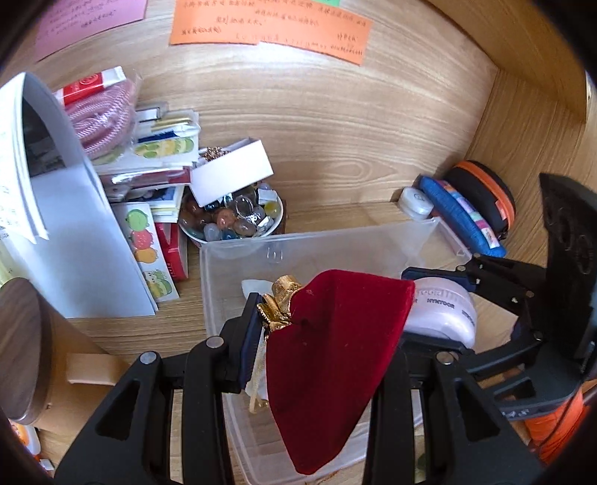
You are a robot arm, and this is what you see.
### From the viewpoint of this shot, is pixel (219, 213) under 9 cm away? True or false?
False

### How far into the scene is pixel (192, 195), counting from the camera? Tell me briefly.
It's about 20 cm away.

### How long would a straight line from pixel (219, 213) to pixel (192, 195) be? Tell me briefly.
Looks like 4 cm.

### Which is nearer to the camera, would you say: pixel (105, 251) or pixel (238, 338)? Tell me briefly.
The closer one is pixel (238, 338).

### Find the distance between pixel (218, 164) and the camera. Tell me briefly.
Depth: 17 cm.

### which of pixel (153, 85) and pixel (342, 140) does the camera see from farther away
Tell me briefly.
I think pixel (342, 140).

